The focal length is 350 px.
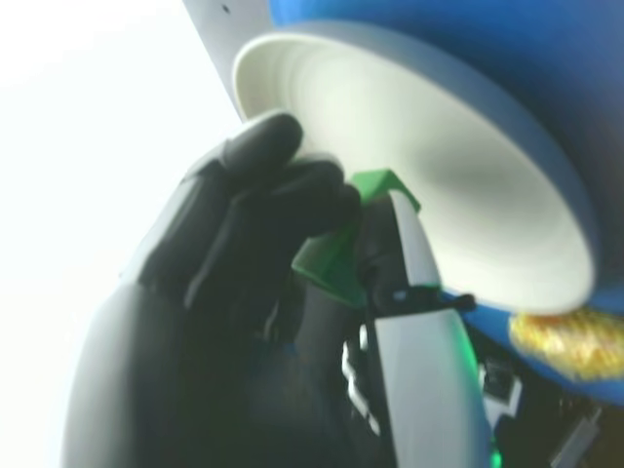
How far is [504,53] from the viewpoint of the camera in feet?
0.369

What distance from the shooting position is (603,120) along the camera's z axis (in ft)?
0.357

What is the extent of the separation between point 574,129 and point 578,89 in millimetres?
17

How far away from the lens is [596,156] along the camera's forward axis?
0.121m

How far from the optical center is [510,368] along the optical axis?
0.397 meters

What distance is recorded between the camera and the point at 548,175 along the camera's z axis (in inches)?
4.28

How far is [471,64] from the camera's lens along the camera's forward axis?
124mm

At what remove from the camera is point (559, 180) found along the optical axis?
4.40 inches

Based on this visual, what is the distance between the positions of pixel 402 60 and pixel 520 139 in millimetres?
48

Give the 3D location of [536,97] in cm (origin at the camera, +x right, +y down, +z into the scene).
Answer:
(7.7, -6.0, 11.6)

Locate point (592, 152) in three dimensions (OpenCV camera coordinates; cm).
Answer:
(10.2, -4.2, 12.1)

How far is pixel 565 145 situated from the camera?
0.125 metres

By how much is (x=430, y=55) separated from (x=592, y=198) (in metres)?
0.092

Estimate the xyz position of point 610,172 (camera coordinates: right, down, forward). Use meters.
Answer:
(0.110, -0.035, 0.123)

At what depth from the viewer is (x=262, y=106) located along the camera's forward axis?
0.824 feet
